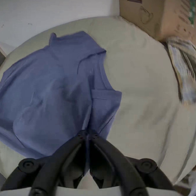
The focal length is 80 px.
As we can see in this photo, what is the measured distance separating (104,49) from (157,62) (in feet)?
0.642

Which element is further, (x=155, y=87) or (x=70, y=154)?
(x=155, y=87)

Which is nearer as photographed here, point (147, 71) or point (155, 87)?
point (155, 87)

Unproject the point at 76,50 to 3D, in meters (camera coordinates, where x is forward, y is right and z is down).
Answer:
(0.252, -0.069, -0.165)

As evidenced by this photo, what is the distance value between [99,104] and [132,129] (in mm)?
87

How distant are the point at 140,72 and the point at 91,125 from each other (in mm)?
193

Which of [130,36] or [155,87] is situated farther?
[130,36]

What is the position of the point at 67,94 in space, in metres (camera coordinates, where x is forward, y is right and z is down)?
(0.180, -0.068, -0.007)

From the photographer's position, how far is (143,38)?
31.4 cm

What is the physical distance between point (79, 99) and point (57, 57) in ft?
0.610

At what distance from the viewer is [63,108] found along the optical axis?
166 mm

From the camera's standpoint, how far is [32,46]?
1.288 feet

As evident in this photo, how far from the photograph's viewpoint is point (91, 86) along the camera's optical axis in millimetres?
193

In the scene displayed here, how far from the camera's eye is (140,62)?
0.233 m

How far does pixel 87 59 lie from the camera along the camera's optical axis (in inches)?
9.26

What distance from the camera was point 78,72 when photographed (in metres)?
0.212

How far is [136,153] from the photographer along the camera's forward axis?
0.132 meters

